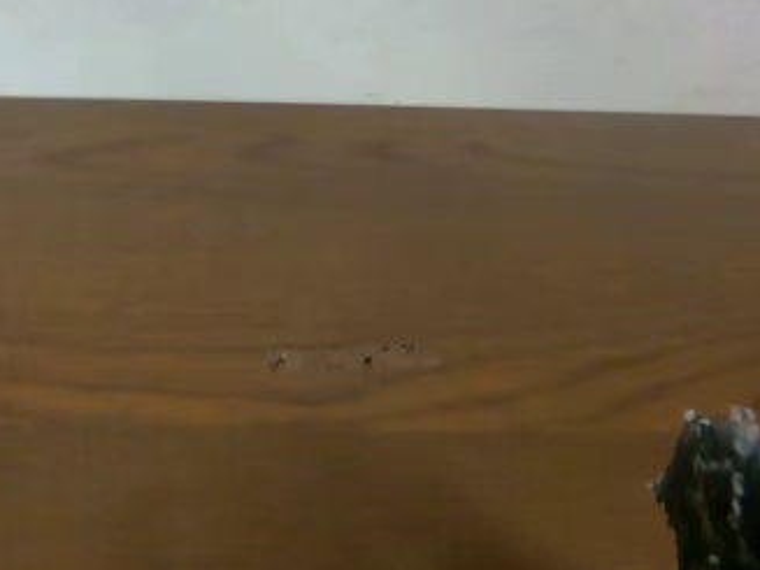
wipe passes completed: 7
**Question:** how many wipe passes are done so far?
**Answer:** 7 wipe passes are done.

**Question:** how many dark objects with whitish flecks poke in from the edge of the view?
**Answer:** just one

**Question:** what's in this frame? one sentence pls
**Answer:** A brown wood-grain surface with a few dark specks near the middle, a pale area along the top, and a dark, rough-edged object with whitish flecks at the lower right.

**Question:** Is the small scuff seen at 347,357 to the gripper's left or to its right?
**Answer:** right

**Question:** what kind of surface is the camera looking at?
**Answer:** It's a brown surface with a wood-grain look.

